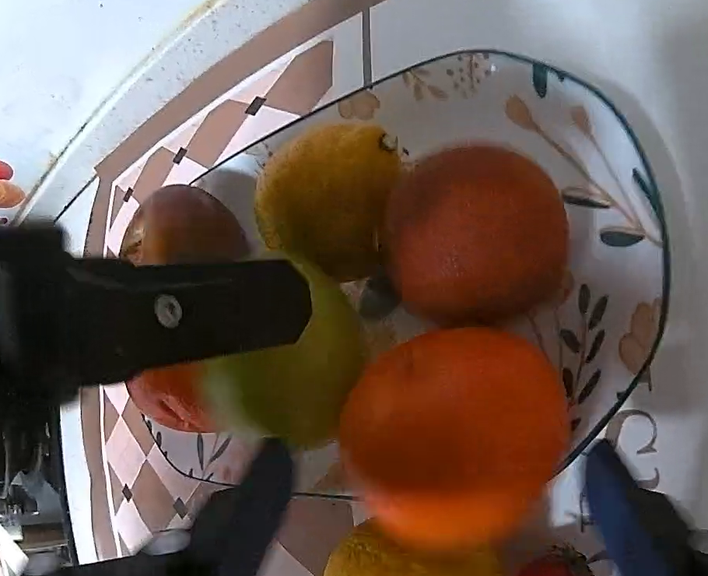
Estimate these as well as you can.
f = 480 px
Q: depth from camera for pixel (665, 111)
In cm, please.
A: I'd estimate 13.9 cm.
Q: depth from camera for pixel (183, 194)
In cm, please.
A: I'd estimate 21.1 cm.
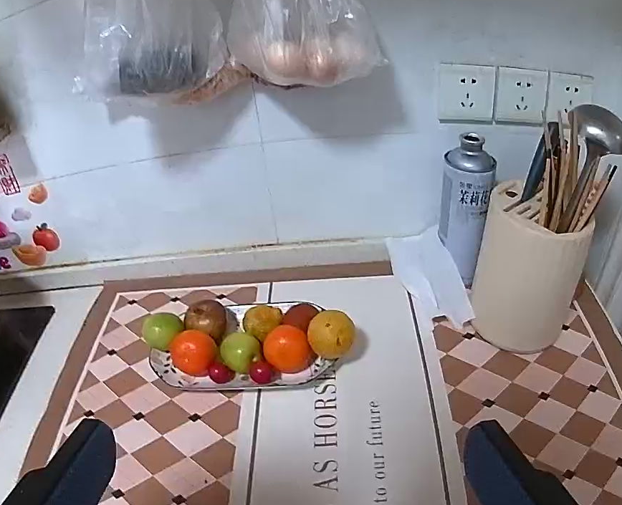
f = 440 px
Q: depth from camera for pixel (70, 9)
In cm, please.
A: I'd estimate 50.2 cm.
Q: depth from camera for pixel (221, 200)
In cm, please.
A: I'd estimate 71.3 cm.
